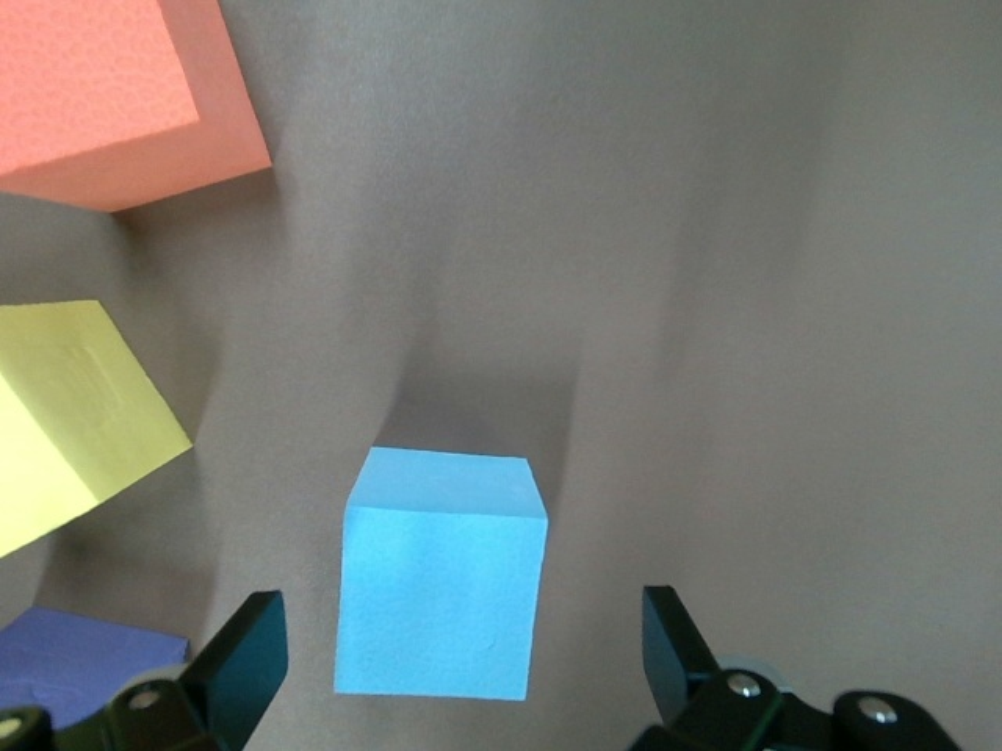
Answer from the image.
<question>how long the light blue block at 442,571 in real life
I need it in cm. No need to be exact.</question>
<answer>8 cm</answer>
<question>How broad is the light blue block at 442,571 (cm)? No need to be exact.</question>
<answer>5 cm</answer>
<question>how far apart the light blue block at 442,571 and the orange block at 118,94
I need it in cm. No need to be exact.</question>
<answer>15 cm</answer>
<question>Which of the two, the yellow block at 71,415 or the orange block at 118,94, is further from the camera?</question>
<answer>the yellow block</answer>
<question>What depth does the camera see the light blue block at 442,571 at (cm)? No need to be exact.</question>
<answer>17 cm</answer>
